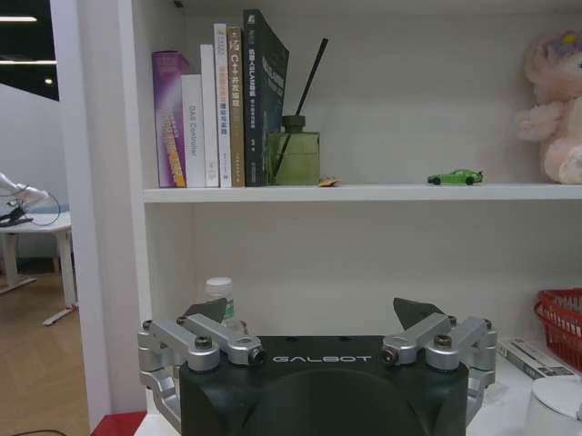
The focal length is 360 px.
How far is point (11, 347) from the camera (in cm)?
234.1
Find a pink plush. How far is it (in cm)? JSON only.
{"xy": [552, 65], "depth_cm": 63.6}
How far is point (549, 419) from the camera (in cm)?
41.6
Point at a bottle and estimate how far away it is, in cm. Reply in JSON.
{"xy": [297, 159], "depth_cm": 60.1}
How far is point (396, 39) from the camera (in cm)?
69.1
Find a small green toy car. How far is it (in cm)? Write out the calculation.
Position in the image: (459, 176)
Endpoints: (429, 177), (483, 177)
Size in the image = 483 - 429 = 54 px
Real size: about 8.5 cm
Distance = focal length * real size / size in the image = 360 * 8.5 / 54 = 56.7 cm
